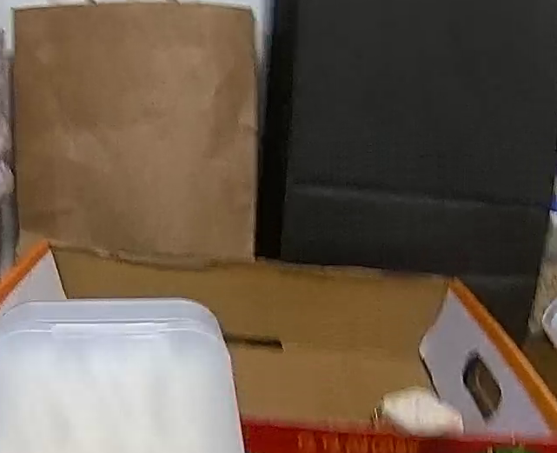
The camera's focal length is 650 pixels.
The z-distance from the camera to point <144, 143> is 52.2 centimeters.
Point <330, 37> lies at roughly 49.2 centimeters from the camera.
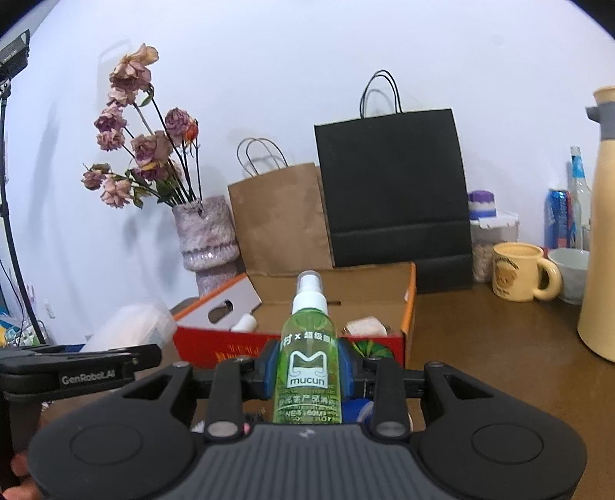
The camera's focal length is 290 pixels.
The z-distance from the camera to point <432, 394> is 7.6 centimeters.
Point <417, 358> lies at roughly 32.0 centimeters from the camera.
